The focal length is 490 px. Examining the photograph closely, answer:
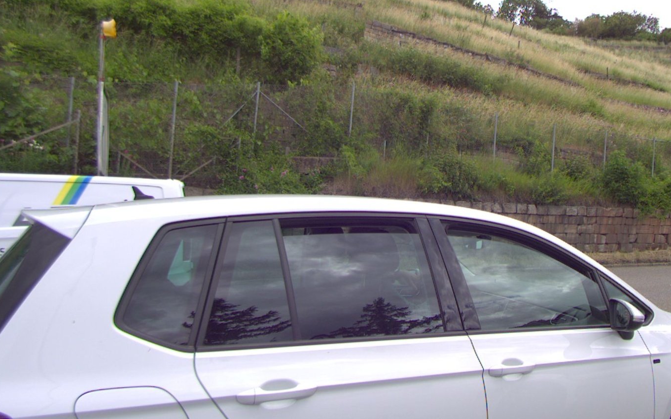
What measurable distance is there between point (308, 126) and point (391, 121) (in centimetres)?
252

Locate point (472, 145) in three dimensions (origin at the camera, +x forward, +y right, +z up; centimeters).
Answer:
(1594, 458, 206)

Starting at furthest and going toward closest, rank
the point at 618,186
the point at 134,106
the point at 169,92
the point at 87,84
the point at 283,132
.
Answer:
1. the point at 618,186
2. the point at 283,132
3. the point at 134,106
4. the point at 169,92
5. the point at 87,84

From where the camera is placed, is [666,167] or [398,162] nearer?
[398,162]

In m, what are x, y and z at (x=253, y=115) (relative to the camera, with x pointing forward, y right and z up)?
(12.60, -2.04, 2.27)

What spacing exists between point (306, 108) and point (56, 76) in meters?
5.63

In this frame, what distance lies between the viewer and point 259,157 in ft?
41.0

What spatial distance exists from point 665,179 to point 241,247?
1925cm

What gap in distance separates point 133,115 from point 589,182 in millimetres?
13818

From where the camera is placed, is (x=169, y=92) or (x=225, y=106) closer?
(x=169, y=92)

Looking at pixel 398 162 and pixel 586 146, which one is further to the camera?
pixel 586 146

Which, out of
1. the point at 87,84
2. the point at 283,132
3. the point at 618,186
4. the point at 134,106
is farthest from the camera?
the point at 618,186

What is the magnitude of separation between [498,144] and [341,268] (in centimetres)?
1444

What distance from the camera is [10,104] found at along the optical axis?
33.4 feet

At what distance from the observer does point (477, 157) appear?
1463cm

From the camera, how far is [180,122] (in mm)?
11840

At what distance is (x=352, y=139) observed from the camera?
43.7 ft

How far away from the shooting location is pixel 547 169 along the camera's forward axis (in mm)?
14387

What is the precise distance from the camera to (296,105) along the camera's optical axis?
13254 millimetres

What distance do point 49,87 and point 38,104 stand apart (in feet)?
8.46

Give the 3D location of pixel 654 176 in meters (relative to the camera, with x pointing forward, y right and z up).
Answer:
(17.23, 11.97, 1.19)

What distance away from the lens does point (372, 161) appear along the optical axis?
12824 mm

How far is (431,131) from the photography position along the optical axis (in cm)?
1537
